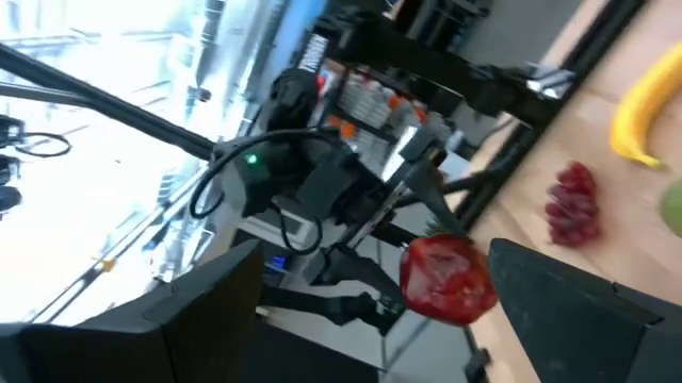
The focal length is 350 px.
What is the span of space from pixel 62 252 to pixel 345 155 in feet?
12.330

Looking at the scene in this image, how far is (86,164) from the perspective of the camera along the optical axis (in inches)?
120.65

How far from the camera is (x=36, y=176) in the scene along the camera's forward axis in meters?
2.574

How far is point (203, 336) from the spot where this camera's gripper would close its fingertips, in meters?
0.056

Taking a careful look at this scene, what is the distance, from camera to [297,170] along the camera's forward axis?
0.345 meters

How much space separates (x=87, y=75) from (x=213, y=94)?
1.683 meters

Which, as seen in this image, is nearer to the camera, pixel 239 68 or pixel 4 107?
pixel 4 107

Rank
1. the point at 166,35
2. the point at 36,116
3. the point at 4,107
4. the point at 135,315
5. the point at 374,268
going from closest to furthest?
the point at 135,315 < the point at 374,268 < the point at 4,107 < the point at 36,116 < the point at 166,35

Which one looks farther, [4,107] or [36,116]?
[36,116]

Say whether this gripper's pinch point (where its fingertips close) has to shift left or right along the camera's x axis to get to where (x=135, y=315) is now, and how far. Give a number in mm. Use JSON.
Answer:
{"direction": "left", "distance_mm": 47}

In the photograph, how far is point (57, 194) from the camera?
9.293 feet

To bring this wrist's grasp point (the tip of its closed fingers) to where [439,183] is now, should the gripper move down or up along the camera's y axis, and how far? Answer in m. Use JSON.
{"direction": "up", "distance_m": 0.028}

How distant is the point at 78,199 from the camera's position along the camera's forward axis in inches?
121.17

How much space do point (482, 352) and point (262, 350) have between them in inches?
80.14

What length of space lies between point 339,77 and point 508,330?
2.614m

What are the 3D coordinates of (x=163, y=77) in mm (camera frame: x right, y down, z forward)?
(-1955, -1279, 3743)

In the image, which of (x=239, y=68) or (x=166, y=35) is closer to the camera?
(x=166, y=35)

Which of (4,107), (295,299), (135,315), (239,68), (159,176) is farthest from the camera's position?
(239,68)

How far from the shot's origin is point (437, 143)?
307 millimetres

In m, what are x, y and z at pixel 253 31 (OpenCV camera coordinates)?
(-1.177, -2.149, 4.526)

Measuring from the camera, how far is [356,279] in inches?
12.46

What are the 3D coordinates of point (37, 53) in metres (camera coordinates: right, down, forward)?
(-2.076, -0.957, 2.328)

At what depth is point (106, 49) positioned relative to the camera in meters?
2.857

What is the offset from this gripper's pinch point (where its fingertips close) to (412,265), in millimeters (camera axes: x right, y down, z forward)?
(47, 40, 170)

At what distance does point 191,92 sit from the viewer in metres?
3.931

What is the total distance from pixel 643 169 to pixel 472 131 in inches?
102.57

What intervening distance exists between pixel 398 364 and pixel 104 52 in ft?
11.182
